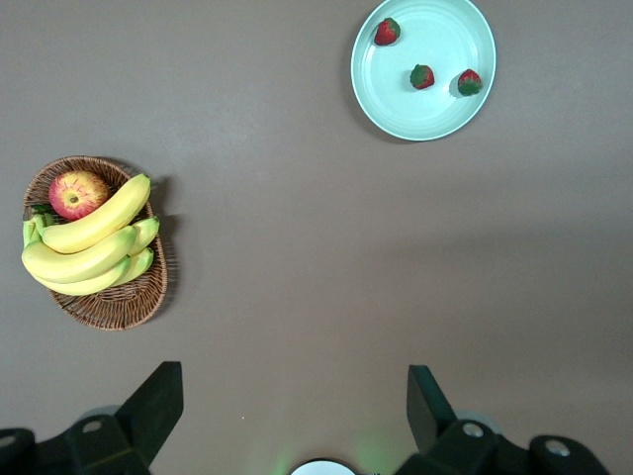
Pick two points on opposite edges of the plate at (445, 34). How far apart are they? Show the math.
Physical size ≈ 19.8 cm
Edge pixels: (351, 70), (495, 70)
Size in pixels = 495 - 351 = 144 px
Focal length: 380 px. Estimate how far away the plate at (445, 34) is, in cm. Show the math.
Distance from the camera = focal length × physical size / size in pixels = 380 × 19.8 / 144 = 52.2 cm
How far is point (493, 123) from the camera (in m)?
0.56
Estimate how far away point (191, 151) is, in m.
0.58
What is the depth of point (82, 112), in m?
0.57
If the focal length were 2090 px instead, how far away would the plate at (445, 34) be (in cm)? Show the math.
Distance from the camera = focal length × physical size / size in pixels = 2090 × 19.8 / 144 = 287.4 cm
